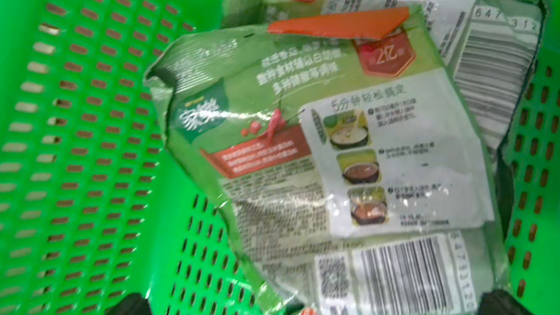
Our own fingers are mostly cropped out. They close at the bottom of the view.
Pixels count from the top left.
required fingertip move to reach the packet at x=321, y=136 - right by 0 centimeters, then up by 2 centimeters, then forward by 5 centimeters
